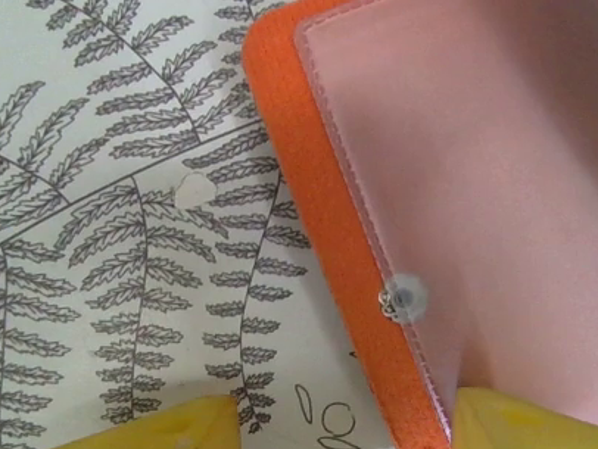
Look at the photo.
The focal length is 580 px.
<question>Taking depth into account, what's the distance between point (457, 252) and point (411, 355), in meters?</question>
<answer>0.018 m</answer>
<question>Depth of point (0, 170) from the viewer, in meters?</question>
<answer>0.101 m</answer>
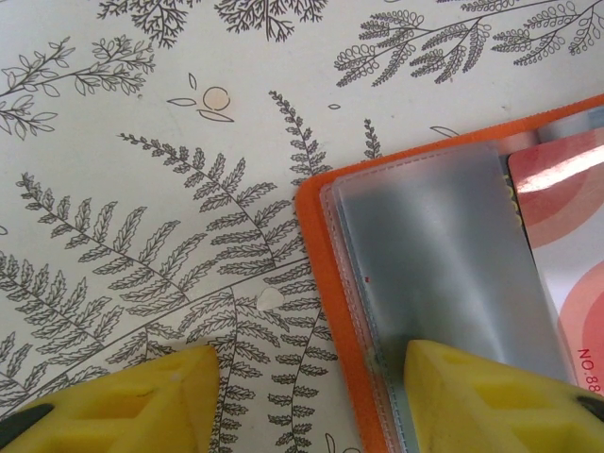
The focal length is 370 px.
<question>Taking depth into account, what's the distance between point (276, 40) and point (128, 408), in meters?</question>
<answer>0.101 m</answer>
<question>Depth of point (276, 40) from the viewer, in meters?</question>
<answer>0.107 m</answer>
